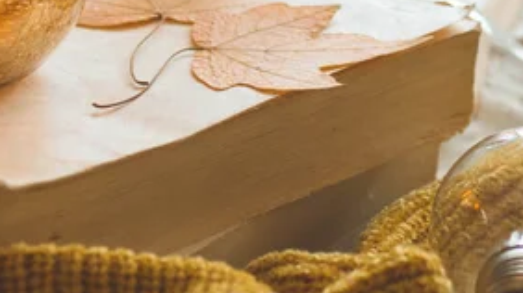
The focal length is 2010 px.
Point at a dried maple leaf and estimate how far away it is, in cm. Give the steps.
Position in the image: (279, 49)
Endpoints: (195, 52), (420, 39)
Span in pixels = √((420 − 195)² + (52 − 39)²) = 225 px
Actual span ≈ 7.2 cm
Depth = focal length × actual span ÷ span in pixels = 2010 × 7.2 ÷ 225 = 64.3 cm
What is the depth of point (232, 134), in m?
0.615
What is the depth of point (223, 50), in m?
0.643
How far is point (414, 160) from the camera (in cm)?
68.3
